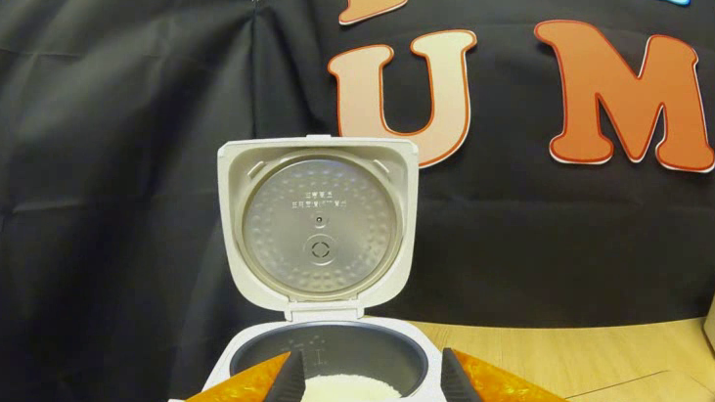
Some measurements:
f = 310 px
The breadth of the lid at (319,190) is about 24.1 centimeters.
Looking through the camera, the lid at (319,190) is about 36.6 centimeters away.
